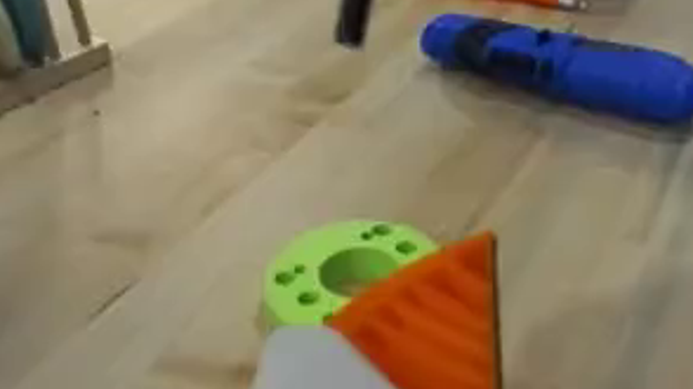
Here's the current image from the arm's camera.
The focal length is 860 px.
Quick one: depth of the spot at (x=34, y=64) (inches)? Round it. Approx. 24 inches.
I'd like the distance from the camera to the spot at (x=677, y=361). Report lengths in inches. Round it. Approx. 15 inches.
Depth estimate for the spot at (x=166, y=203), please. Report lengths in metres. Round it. Approx. 0.50 metres.
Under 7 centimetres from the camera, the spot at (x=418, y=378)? No.
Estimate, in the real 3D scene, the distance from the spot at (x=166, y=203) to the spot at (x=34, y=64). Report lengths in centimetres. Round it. Approx. 17 centimetres.
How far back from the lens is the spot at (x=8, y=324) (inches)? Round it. Approx. 17 inches.
